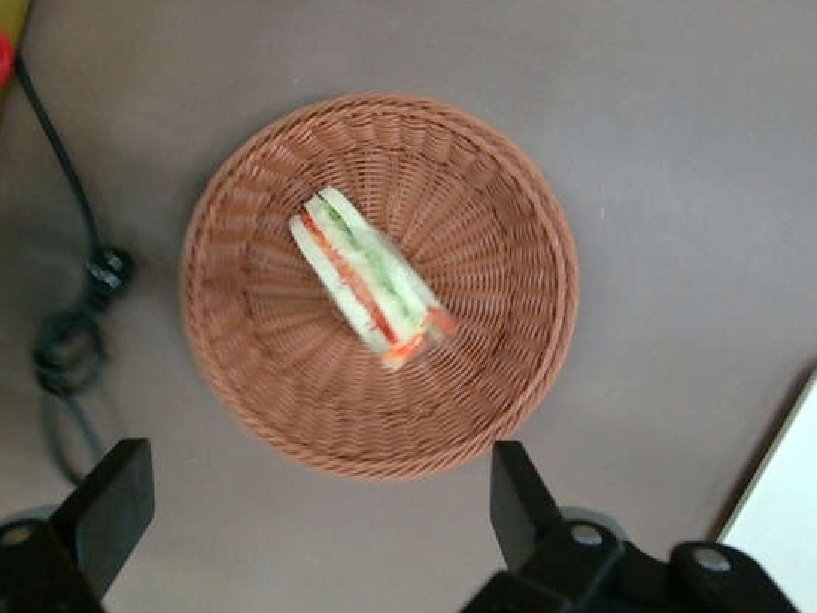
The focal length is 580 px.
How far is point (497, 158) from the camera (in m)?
0.405
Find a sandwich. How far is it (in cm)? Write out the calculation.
Location: (368, 275)
Edges: (333, 301), (400, 252)
Apparent size = √((400 - 333)² + (301 - 252)²) = 83 px
Actual size ≈ 5.6 cm
Distance from the camera = focal length · actual size / apparent size = 580 · 5.6 / 83 = 39.1 cm
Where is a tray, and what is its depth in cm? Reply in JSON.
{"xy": [805, 495], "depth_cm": 49.3}
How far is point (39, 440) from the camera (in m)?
0.515
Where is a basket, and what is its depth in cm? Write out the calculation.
Location: (485, 188)
Edges: (181, 287), (579, 287)
Apparent size = 579 - 181 = 398 px
Actual size ≈ 29.3 cm
Distance from the camera = focal length · actual size / apparent size = 580 · 29.3 / 398 = 42.7 cm
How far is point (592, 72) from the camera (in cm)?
44.6
